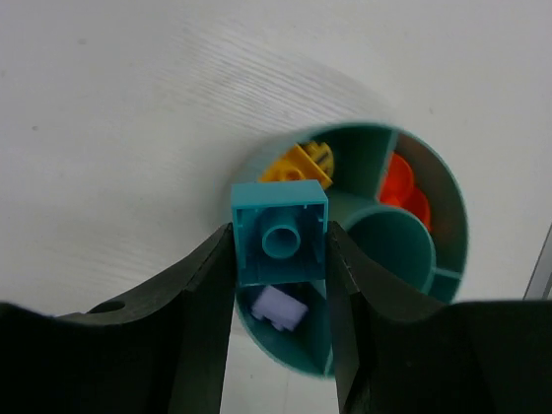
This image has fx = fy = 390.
Operator: Does the small teal brick seen at x=279, y=217 stretch wider than 10 mm?
Robot: yes
Operator: Which has more distance from the camera: the round teal bowl seen at x=426, y=258 or the small teal brick seen at x=279, y=217?
Robot: the round teal bowl
